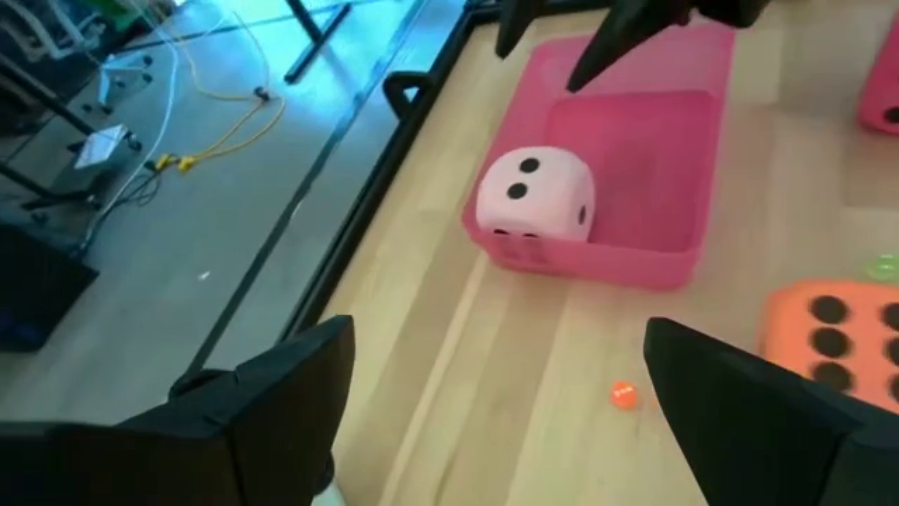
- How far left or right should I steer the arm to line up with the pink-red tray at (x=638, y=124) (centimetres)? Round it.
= right: 17
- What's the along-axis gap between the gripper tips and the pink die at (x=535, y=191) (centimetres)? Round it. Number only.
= 25
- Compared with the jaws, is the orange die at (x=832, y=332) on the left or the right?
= right
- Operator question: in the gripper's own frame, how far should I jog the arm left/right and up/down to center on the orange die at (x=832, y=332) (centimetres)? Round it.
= right: 18, down: 6
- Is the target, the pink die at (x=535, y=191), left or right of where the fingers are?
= right
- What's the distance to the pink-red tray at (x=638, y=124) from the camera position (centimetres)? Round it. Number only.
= 45
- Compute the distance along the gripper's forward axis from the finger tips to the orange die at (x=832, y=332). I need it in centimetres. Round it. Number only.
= 11
